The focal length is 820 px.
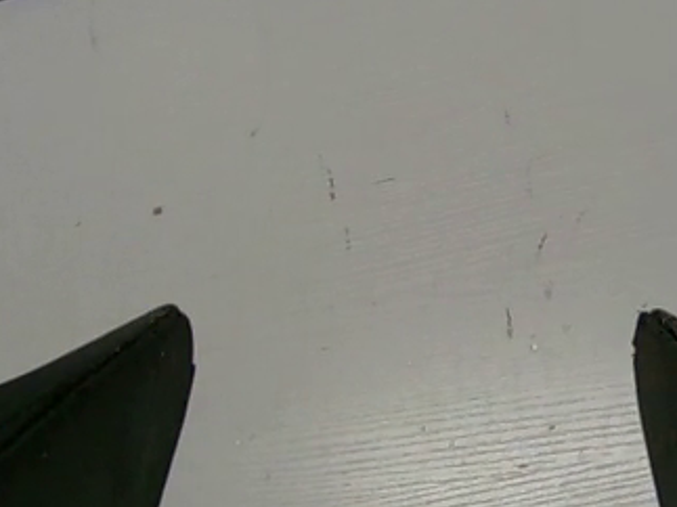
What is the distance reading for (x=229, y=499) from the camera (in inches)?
16.42

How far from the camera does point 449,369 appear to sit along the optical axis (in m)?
0.399

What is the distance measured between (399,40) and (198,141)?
13.8 cm

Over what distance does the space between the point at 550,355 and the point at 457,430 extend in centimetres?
5.6

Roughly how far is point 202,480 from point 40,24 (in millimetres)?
371

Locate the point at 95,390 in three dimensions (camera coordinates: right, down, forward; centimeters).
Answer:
(-3.2, 1.8, 11.4)

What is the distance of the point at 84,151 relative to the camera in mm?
552

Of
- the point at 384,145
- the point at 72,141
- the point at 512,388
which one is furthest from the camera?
the point at 72,141

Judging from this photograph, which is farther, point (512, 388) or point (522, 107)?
point (522, 107)

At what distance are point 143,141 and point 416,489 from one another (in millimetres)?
285

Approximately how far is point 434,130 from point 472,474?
189 mm

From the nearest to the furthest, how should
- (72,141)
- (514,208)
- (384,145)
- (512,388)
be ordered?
(512,388)
(514,208)
(384,145)
(72,141)

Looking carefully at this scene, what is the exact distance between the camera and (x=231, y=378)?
444 mm

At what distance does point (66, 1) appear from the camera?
62.0cm

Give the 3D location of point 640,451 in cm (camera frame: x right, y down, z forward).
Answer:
(13.3, 8.8, 34.9)

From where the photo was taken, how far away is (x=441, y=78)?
1.539 ft

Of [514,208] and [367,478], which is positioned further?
[514,208]

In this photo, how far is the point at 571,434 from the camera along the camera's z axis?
36.3 cm

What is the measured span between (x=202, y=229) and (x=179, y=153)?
0.059 meters

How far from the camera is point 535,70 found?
44.7 cm

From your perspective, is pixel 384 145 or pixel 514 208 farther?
pixel 384 145

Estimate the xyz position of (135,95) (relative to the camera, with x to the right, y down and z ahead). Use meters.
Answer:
(-0.131, -0.104, 0.555)

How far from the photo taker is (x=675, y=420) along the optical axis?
0.119m
